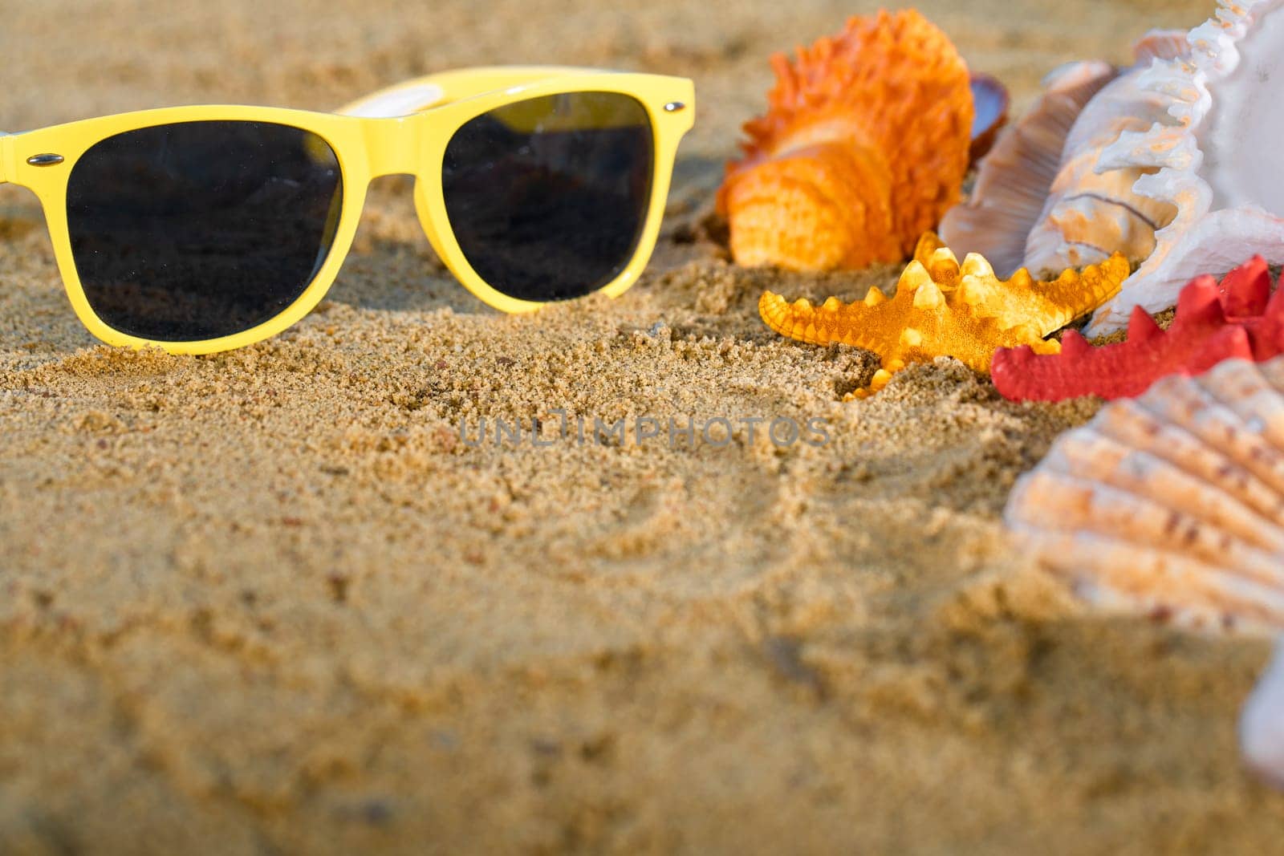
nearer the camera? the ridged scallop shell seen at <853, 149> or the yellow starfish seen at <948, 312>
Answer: The yellow starfish.
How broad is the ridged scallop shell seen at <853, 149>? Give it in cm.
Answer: 6.7 centimeters.
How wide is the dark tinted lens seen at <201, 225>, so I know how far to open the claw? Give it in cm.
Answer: 5.5 centimeters.
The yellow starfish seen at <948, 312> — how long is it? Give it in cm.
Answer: 6.6 centimeters.
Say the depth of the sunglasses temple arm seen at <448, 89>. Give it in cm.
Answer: 38.7 centimeters.
